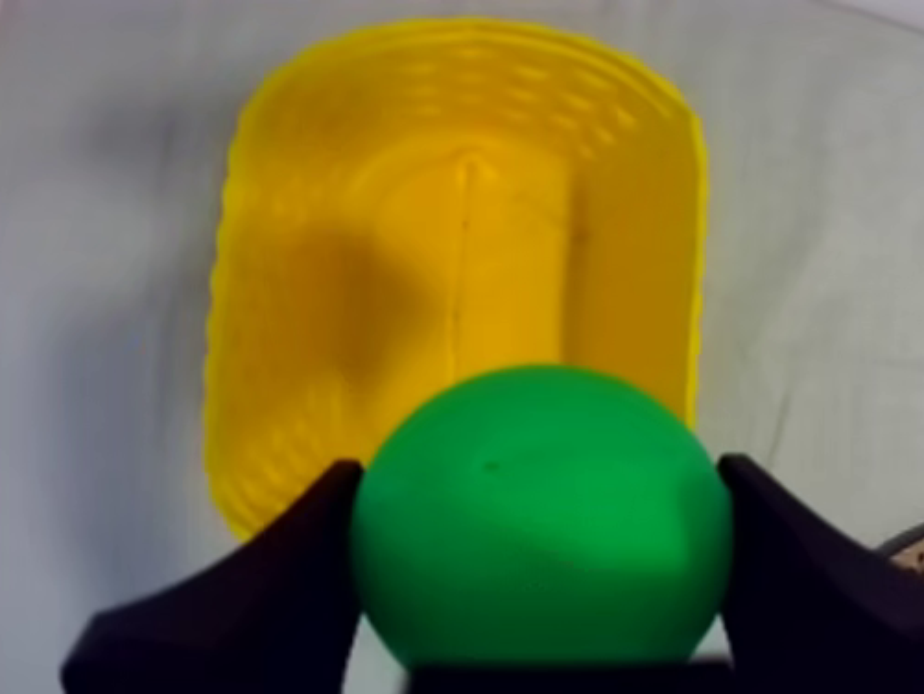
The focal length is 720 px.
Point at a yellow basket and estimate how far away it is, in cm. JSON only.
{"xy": [467, 183], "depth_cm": 36.2}
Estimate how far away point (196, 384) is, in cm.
36.6
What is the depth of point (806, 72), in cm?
38.6
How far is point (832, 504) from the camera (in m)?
0.387
